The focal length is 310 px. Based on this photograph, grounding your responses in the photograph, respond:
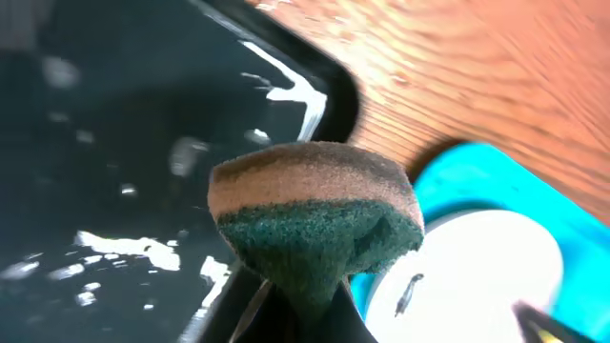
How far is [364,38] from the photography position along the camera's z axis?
19.1 centimetres

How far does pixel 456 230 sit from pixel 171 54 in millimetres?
237

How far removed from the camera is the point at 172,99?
0.17 meters

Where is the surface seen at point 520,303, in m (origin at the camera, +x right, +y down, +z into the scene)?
(0.211, 0.129, 0.301)

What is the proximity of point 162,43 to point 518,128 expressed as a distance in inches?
10.39

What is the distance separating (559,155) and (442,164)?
0.14m

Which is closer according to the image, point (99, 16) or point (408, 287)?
point (99, 16)

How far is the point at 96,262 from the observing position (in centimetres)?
18.8

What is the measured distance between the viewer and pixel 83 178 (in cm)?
17.0

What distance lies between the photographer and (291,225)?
0.235 ft

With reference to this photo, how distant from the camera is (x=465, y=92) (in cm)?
22.4

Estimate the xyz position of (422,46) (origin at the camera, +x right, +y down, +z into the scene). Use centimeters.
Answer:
(7.7, -8.3, 20.3)

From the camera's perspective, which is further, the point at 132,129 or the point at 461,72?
the point at 461,72

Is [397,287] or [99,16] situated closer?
[99,16]

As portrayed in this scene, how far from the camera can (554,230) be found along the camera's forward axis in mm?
303

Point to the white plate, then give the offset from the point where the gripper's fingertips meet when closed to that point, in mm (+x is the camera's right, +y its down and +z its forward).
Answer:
(477, 267), offset (151, 50, 176)

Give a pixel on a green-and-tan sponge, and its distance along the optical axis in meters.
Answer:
(315, 219), 0.072 meters

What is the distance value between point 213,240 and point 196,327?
0.237 ft

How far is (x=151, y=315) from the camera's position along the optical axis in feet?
0.69
